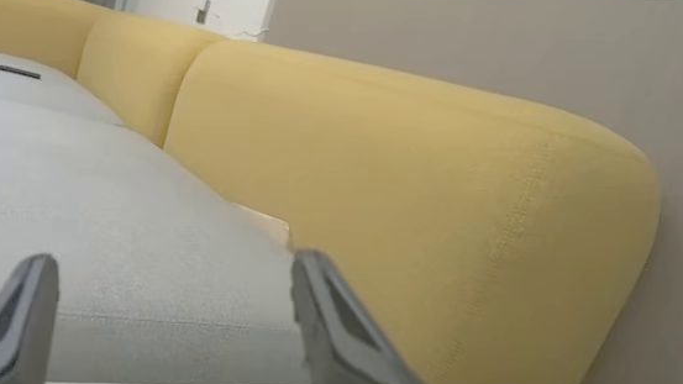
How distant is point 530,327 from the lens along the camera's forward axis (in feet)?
2.834

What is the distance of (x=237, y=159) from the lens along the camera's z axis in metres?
1.314

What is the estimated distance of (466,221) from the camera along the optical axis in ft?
2.754

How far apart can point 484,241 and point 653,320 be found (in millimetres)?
316

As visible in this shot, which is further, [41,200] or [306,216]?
[306,216]

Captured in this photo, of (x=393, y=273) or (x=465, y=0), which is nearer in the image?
(x=393, y=273)

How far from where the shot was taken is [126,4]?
10.654 ft

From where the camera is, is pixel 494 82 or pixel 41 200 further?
pixel 494 82

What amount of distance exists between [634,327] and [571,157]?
0.313 m

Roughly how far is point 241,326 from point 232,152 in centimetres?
69.9

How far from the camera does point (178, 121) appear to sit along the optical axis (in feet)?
5.297

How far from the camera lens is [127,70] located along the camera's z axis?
1.991 m

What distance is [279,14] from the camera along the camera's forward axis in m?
1.942

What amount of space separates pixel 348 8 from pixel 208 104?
458 mm

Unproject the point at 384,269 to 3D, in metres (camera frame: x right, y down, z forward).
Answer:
(0.058, 0.113, 0.917)

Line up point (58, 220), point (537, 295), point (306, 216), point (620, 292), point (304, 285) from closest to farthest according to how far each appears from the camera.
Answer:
point (304, 285), point (58, 220), point (537, 295), point (620, 292), point (306, 216)

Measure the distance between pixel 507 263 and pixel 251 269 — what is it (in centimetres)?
31.6

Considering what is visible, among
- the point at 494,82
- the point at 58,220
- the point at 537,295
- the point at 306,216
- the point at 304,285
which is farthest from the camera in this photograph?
the point at 494,82

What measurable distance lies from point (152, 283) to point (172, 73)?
115.5cm

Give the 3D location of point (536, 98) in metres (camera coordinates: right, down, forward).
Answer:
(0.326, -0.162, 1.183)

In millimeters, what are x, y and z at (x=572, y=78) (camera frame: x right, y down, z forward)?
(368, -186, 1139)

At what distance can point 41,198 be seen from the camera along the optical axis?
0.771 meters

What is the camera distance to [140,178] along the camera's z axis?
1.033m
